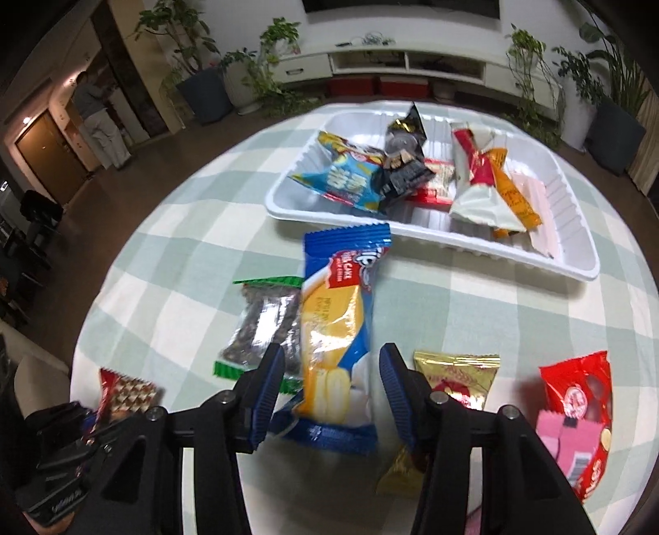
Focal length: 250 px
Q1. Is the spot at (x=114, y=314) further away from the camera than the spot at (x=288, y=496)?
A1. Yes.

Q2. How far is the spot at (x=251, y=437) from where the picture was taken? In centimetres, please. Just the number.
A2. 6.4

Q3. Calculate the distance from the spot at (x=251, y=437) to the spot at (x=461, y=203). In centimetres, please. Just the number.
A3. 17.4

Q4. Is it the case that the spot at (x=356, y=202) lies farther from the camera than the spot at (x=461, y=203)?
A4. Yes.

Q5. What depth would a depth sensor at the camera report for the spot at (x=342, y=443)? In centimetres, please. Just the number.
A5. 10.6

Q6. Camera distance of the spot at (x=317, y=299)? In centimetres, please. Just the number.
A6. 13.0

